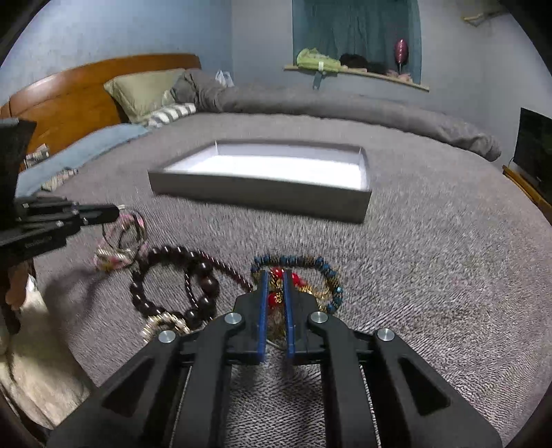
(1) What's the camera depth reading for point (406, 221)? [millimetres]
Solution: approximately 196 millimetres
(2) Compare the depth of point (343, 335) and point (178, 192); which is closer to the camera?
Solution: point (343, 335)
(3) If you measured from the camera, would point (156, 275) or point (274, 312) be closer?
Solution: point (274, 312)
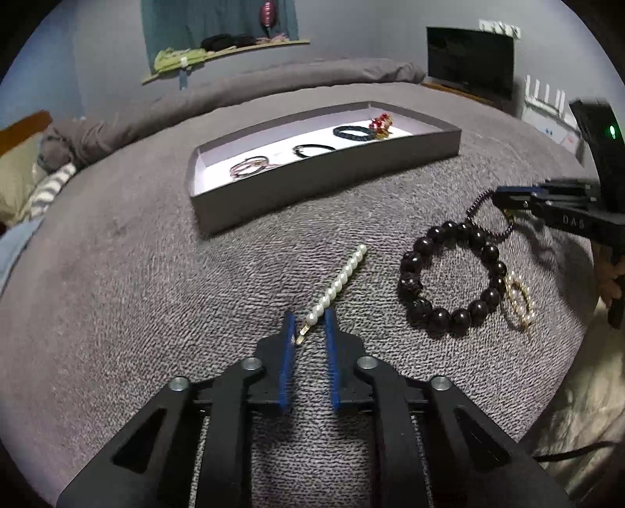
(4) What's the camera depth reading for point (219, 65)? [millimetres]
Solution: approximately 1560 millimetres
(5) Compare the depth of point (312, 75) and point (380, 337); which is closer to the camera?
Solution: point (380, 337)
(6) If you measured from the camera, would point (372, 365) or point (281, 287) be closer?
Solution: point (372, 365)
